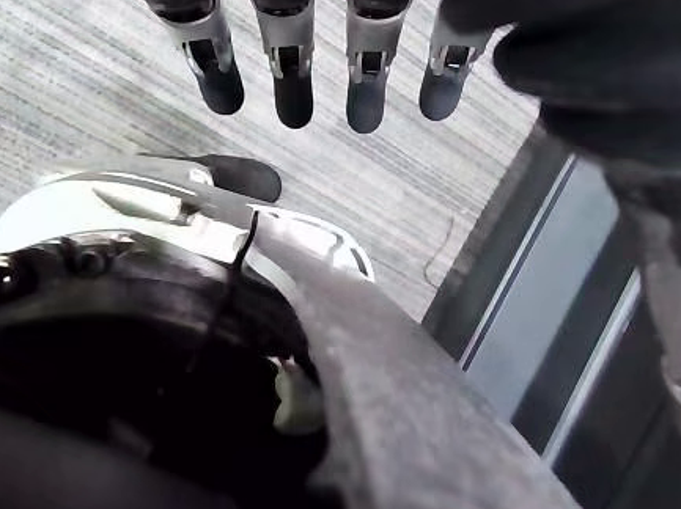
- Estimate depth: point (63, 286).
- About 20.3 centimeters.
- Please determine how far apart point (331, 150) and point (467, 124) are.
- The distance is about 20.6 centimeters.
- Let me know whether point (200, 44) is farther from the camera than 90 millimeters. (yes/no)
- Yes
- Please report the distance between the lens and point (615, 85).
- Depth: 6.0 centimeters.
